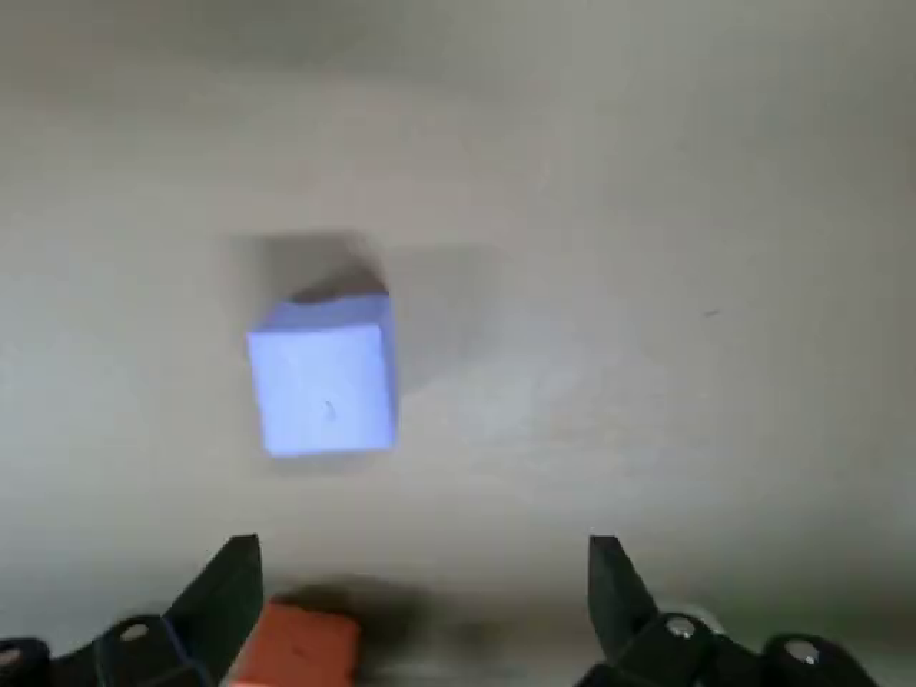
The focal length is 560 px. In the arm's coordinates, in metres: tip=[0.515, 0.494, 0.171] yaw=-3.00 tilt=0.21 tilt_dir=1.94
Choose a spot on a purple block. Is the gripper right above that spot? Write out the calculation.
Purple block: at (322, 357)
Where the gripper would land: (431, 350)
Offset right in the image ≈ -0.045 m
Offset up in the image ≈ 0.024 m
Image right, in the arm's axes = (cos(yaw), sin(yaw)) = (cos(-3.00), sin(-3.00)) = (-0.990, -0.141)
Image up, in the arm's axes = (-sin(yaw), cos(yaw)) = (0.141, -0.990)
Move = offset right · image right + offset up · image up = -0.045 · (-0.990, -0.141) + 0.024 · (0.141, -0.990) = (0.048, -0.017) m
New position = tip + move = (0.515, 0.494) + (0.048, -0.017) = (0.563, 0.477) m
Length of the move = √(0.048² + (-0.017)²) = 0.051 m
Lined up (within 0.02 m)? 0.051 ≥ 0.02, so no
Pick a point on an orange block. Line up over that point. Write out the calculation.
Orange block: at (301, 647)
Where the gripper would land: (431, 350)
Offset right in the image ≈ -0.082 m
Offset up in the image ≈ -0.171 m
Image right, in the arm's axes = (cos(yaw), sin(yaw)) = (cos(-3.00), sin(-3.00)) = (-0.990, -0.141)
Image up, in the arm's axes = (-sin(yaw), cos(yaw)) = (0.141, -0.990)
Move = offset right · image right + offset up · image up = -0.082 · (-0.990, -0.141) + (-0.171) · (0.141, -0.990) = (0.057, 0.181) m
New position = tip + move = (0.515, 0.494) + (0.057, 0.181) = (0.572, 0.675) m
Length of the move = √(0.057² + 0.181²) = 0.190 m
Lined up before moving (within 0.02 m)? 0.190 ≥ 0.02, so no
